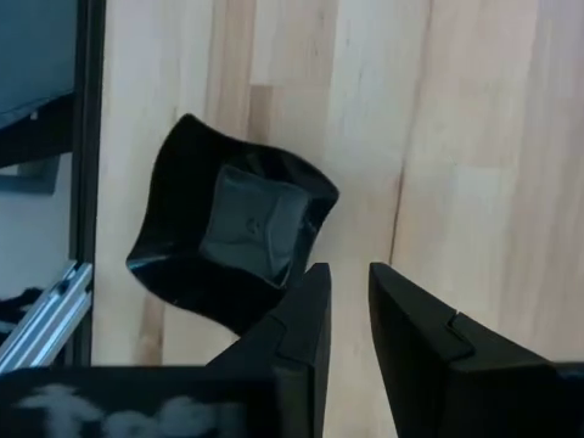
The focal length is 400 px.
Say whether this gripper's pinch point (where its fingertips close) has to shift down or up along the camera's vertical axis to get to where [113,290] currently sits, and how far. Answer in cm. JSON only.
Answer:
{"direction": "down", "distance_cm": 2.5}

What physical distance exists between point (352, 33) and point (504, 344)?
168mm

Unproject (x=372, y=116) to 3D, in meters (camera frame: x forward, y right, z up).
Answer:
(0.187, 0.039, 0.049)

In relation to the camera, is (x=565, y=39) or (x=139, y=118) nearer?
(x=565, y=39)

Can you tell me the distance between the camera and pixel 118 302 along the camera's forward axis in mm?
247

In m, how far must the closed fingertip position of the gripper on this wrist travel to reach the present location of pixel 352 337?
0.100

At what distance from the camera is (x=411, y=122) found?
7.12 inches

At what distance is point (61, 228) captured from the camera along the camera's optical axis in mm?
260

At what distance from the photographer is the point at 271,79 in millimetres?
203

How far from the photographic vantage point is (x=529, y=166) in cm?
16.5

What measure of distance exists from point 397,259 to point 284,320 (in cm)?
12.8

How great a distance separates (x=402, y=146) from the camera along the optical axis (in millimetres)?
183

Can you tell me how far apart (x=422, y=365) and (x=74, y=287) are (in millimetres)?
238

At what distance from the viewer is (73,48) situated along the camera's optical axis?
0.838 ft

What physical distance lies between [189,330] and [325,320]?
0.176m

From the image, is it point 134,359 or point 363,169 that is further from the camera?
point 134,359

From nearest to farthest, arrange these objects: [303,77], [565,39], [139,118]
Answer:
[565,39] < [303,77] < [139,118]

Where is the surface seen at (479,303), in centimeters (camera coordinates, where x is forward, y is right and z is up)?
(17.6, 8.7, -3.9)

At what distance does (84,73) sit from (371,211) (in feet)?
0.619

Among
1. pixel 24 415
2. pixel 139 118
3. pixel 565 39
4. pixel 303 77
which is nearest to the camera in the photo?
pixel 24 415

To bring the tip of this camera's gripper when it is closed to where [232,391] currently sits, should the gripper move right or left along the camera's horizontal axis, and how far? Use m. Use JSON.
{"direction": "left", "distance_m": 0.024}

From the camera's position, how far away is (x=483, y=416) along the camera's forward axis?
4.7cm

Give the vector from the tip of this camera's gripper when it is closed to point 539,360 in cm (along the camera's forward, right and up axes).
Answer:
(-5.1, 1.9, -0.4)

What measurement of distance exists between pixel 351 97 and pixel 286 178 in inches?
1.97

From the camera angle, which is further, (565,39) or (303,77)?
(303,77)

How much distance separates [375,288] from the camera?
0.093 m

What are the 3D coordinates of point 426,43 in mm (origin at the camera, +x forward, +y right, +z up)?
(176, 62, 81)
